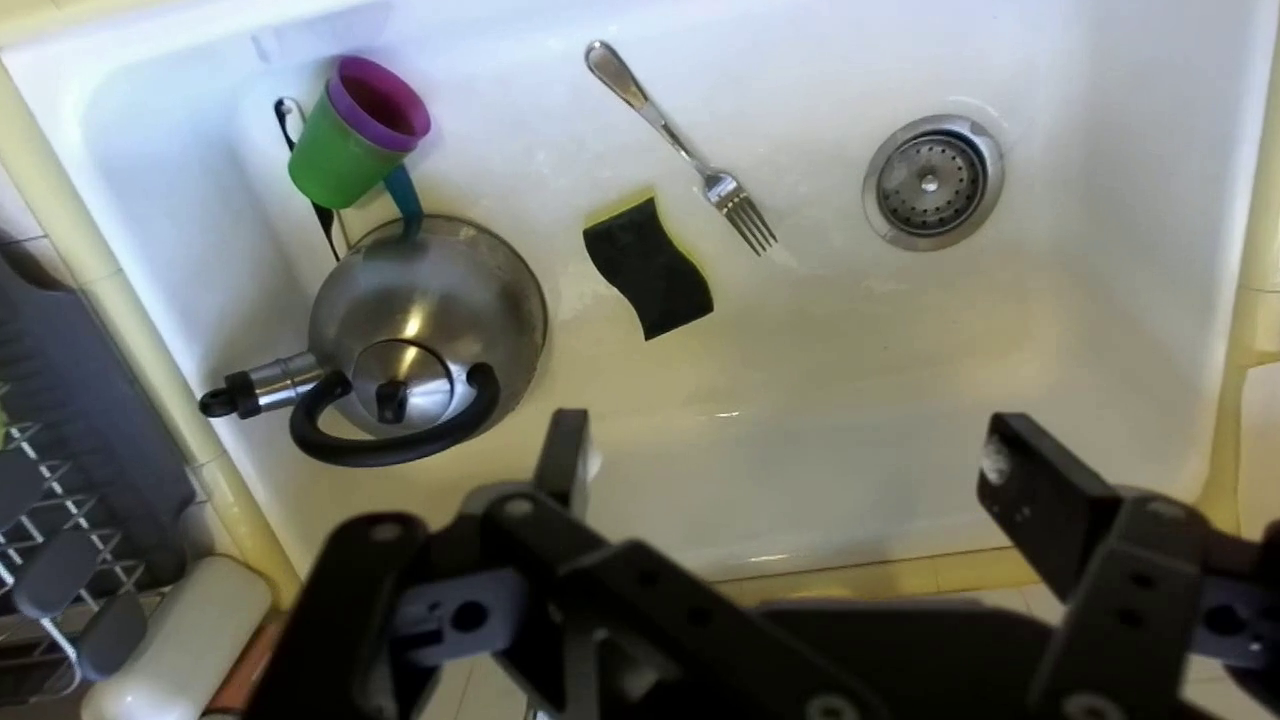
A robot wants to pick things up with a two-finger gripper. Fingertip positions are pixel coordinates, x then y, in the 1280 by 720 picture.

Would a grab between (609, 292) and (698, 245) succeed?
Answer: Yes

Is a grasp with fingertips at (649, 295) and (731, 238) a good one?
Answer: No

